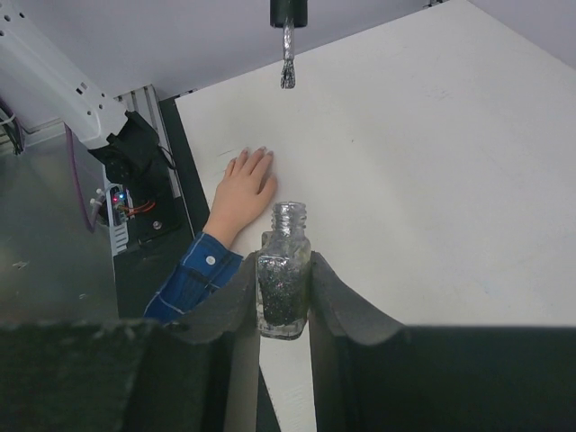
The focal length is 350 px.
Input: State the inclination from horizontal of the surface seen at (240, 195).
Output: 11°
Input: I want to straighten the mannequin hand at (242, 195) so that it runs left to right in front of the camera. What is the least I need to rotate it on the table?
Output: 81°
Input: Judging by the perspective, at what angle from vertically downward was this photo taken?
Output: 34°
